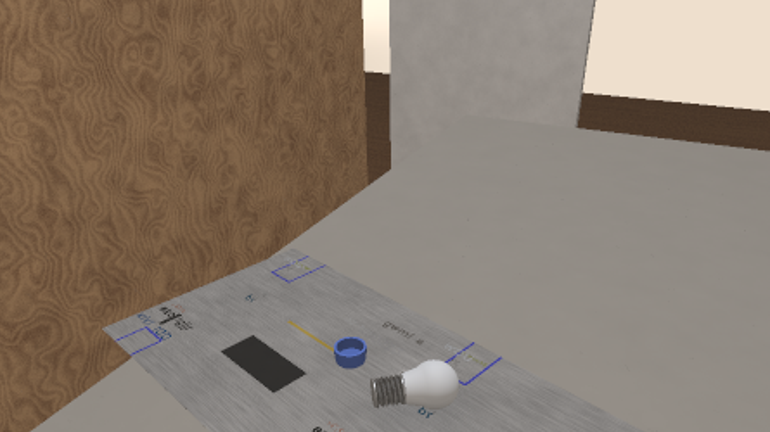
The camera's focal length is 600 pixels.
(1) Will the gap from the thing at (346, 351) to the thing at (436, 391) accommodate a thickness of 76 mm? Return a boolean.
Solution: false
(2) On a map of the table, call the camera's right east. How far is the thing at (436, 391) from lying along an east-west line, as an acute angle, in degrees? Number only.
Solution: 11
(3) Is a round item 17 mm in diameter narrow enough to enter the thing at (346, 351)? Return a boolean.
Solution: true
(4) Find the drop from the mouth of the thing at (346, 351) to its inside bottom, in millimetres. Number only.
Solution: 12
